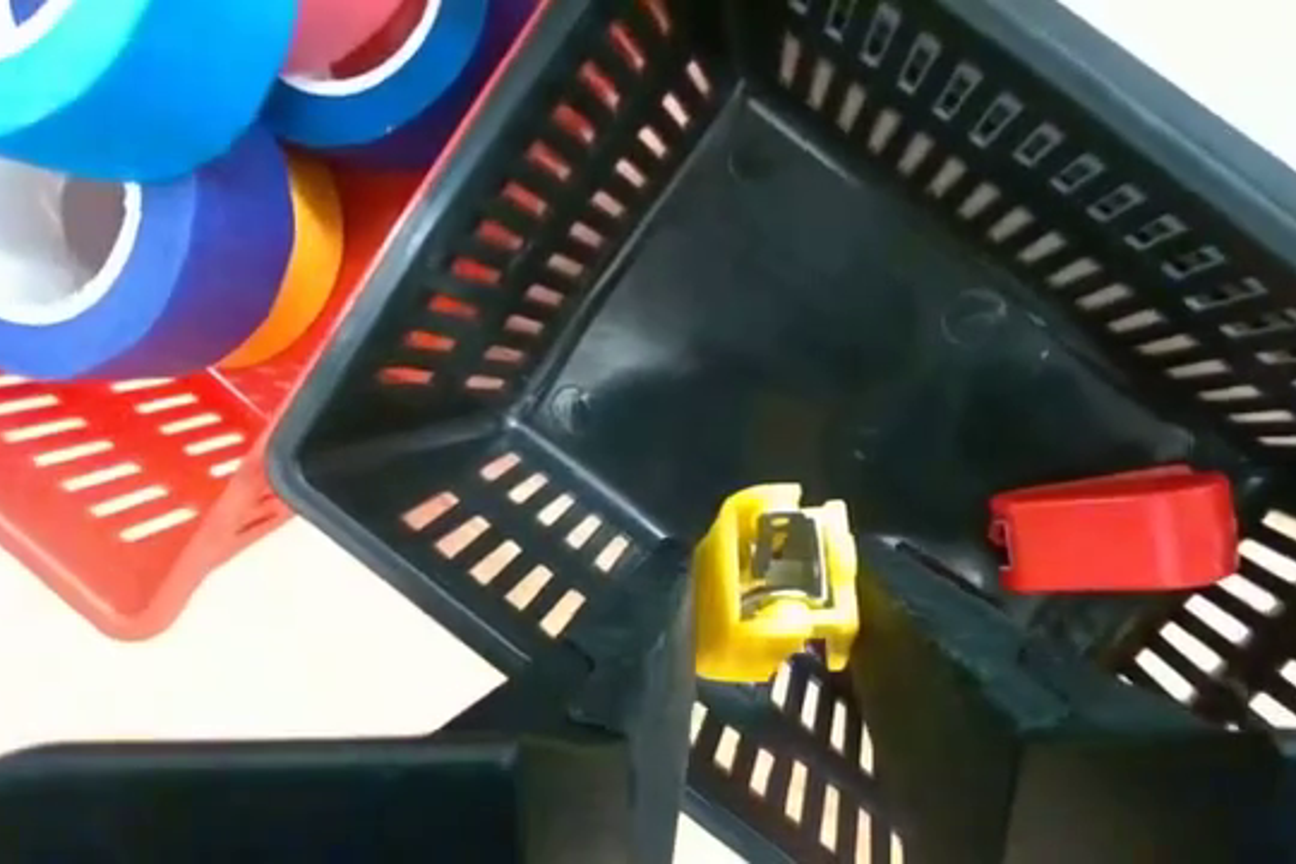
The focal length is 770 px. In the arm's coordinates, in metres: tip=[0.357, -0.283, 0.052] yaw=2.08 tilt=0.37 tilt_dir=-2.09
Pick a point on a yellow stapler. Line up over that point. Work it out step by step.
Yellow stapler: pixel (774, 577)
Where the gripper would land: (780, 562)
Gap right in the picture ≈ 0.000 m
Gap up in the picture ≈ 0.001 m
Picture right, in the arm's axes = (cos(yaw), sin(yaw)) = (cos(2.08), sin(2.08)) = (-0.487, 0.873)
Picture up, in the arm's axes = (-sin(yaw), cos(yaw)) = (-0.873, -0.487)
Move = gap right × picture right + gap up × picture up = 0.000 × (-0.487, 0.873) + 0.001 × (-0.873, -0.487) = (-0.001, 0.000) m
Goal = tip + move = (0.357, -0.283) + (-0.001, 0.000) = (0.356, -0.283) m
Length of the move = √((-0.001)² + 0.000²) = 0.001 m
Lined up to begin with (within 0.02 m)? 0.001 < 0.02, so yes
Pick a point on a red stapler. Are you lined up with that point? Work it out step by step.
Red stapler: pixel (1114, 534)
Where the gripper would land: (780, 562)
Gap right in the picture ≈ 0.055 m
Gap up in the picture ≈ 0.000 m
Picture right, in the arm's axes = (cos(yaw), sin(yaw)) = (cos(2.08), sin(2.08)) = (-0.487, 0.873)
Picture up, in the arm's axes = (-sin(yaw), cos(yaw)) = (-0.873, -0.487)
Move = gap right × picture right + gap up × picture up = 0.055 × (-0.487, 0.873) + 0.000 × (-0.873, -0.487) = (-0.027, 0.048) m
Goal = tip + move = (0.357, -0.283) + (-0.027, 0.048) = (0.330, -0.235) m
Length of the move = √((-0.027)² + 0.048²) = 0.055 m
Lined up (within 0.02 m)? 0.055 ≥ 0.02, so no
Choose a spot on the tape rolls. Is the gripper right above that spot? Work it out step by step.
Tape rolls: pixel (106, 145)
Where the gripper would land: (780, 562)
Gap right in the picture ≈ -0.093 m
Gap up in the picture ≈ 0.058 m
Picture right, in the arm's axes = (cos(yaw), sin(yaw)) = (cos(2.08), sin(2.08)) = (-0.487, 0.873)
Picture up, in the arm's axes = (-sin(yaw), cos(yaw)) = (-0.873, -0.487)
Move = gap right × picture right + gap up × picture up = -0.093 × (-0.487, 0.873) + 0.058 × (-0.873, -0.487) = (-0.005, -0.109) m
Goal = tip + move = (0.357, -0.283) + (-0.005, -0.109) = (0.352, -0.392) m
Length of the move = √((-0.005)² + (-0.109)²) = 0.109 m
Lined up (within 0.02 m)? 0.109 ≥ 0.02, so no
